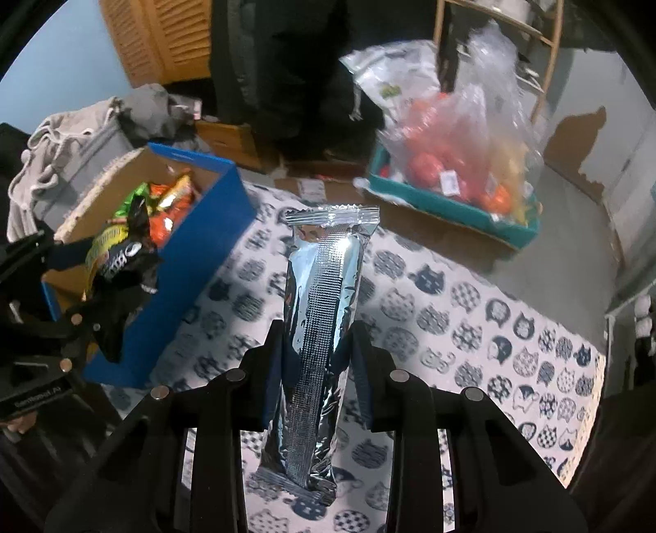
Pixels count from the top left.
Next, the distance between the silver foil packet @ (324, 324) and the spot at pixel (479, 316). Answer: 0.261 m.
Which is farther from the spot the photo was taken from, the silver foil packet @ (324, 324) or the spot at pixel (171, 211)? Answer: The spot at pixel (171, 211).
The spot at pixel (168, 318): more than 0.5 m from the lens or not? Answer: No.
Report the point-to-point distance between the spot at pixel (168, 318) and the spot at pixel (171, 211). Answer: 0.129 m.
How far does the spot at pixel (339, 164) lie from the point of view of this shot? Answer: 0.728 m.
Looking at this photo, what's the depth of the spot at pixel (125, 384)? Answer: 0.220 m.
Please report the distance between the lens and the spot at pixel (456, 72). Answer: 0.391 m.
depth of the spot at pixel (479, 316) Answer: 0.265 m.
